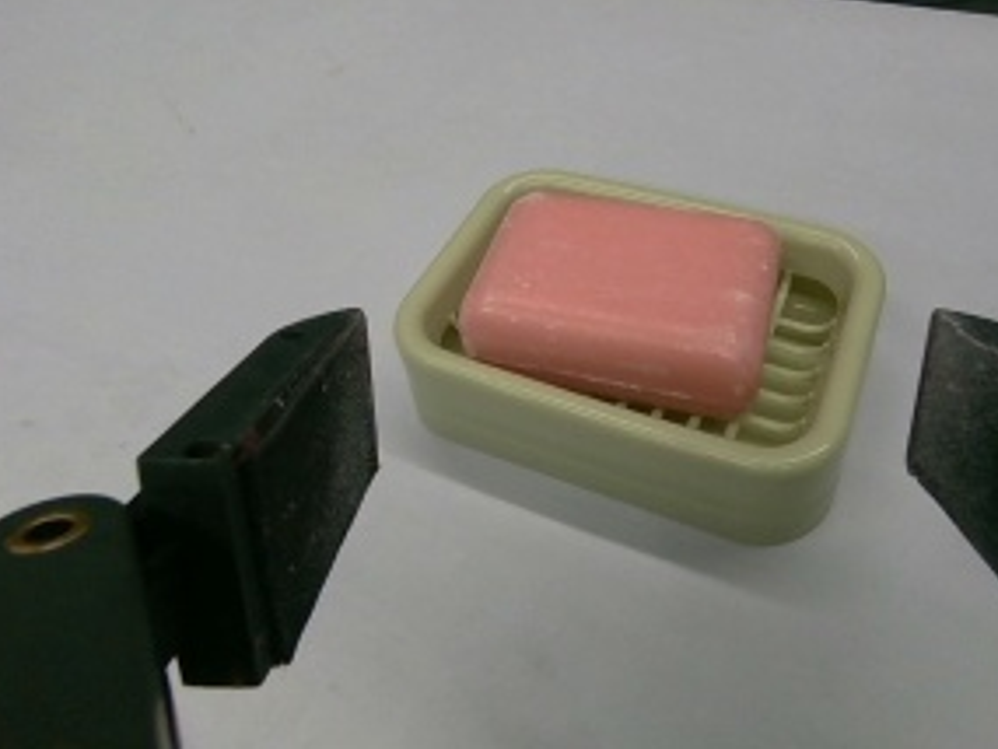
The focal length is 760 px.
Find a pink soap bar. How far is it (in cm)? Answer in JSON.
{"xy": [621, 299], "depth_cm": 18.7}
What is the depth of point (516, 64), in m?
0.345
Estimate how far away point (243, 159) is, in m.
0.317
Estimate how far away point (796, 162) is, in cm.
28.5
